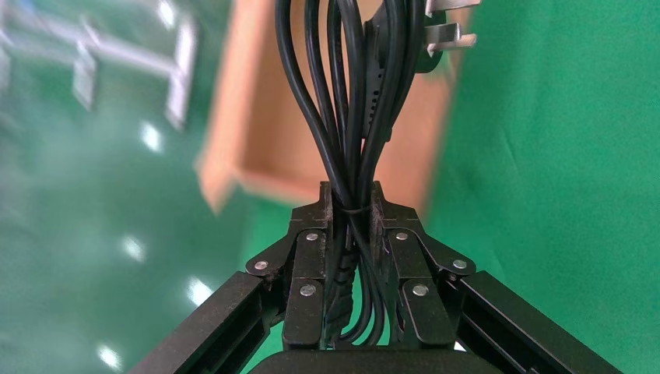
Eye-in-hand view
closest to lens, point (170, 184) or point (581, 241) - point (581, 241)
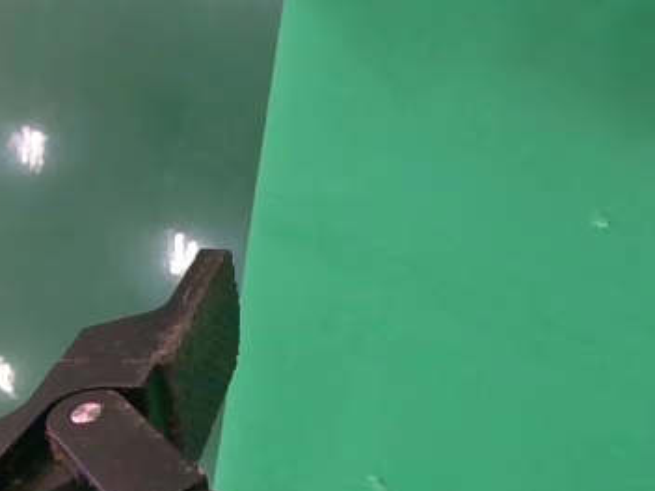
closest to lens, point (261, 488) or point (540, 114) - point (540, 114)
